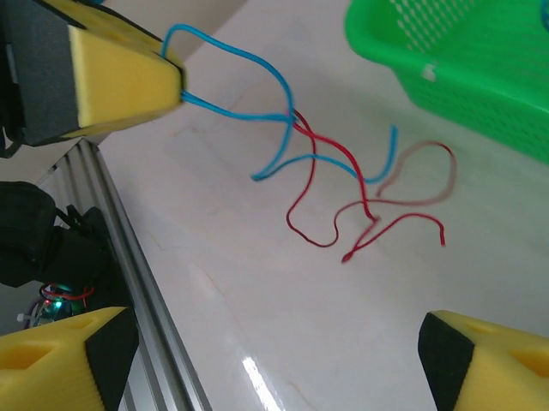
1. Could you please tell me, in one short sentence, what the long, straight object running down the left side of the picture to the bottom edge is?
It is a silver-coloured metal rail.
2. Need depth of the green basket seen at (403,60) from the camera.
212 mm
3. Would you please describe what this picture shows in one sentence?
Yellow and black gripper parts are seen around a white surface with red and blue strands on it, with a green plastic container nearby and a metal rail along the left side.
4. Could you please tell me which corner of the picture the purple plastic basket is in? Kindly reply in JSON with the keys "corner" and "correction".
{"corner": "top right", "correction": "The plastic basket is green, not purple."}
